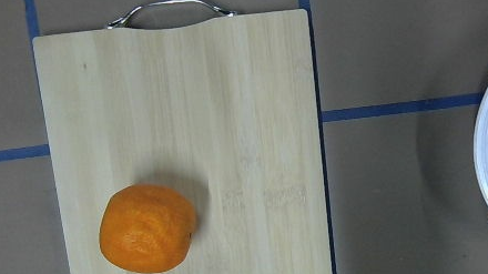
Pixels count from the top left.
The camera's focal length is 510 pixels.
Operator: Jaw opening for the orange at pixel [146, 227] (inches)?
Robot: roughly 2.8 in
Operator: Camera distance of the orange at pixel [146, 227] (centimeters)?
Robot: roughly 40.2 cm
